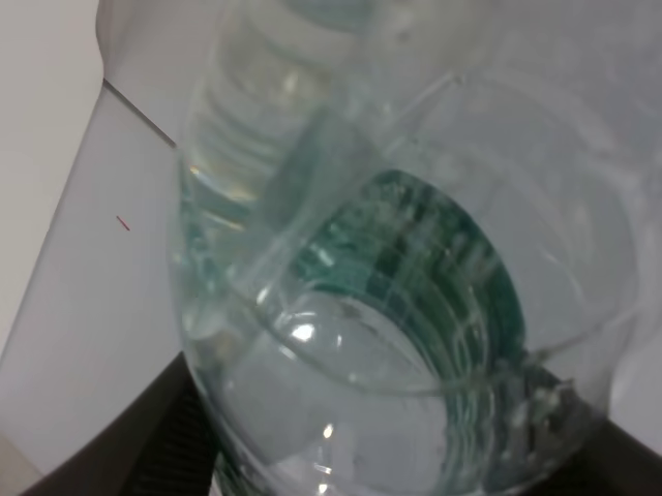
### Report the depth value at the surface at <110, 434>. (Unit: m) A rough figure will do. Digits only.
0.10

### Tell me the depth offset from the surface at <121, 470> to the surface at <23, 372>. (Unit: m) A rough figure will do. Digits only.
0.27

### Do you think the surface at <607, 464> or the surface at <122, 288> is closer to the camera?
surface at <607, 464>

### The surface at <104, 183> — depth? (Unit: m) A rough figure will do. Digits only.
0.31

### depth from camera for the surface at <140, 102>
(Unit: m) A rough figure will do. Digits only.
0.29

